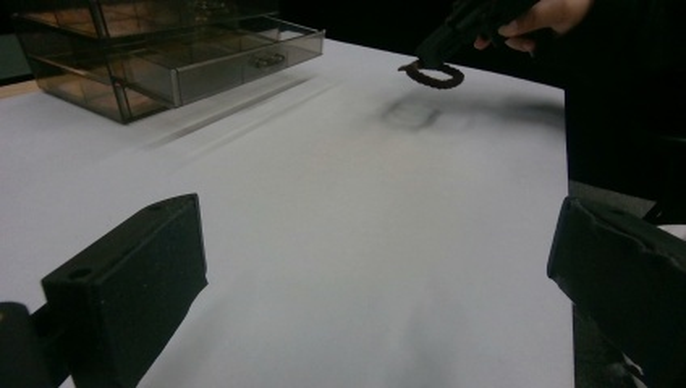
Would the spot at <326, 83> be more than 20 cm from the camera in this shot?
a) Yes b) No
a)

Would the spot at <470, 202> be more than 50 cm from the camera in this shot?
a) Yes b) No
b)

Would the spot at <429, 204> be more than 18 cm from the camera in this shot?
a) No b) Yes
b)

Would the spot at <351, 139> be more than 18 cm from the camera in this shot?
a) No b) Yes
b)

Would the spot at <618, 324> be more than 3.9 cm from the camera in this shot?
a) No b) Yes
b)

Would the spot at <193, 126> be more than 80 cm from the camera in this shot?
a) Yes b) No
b)

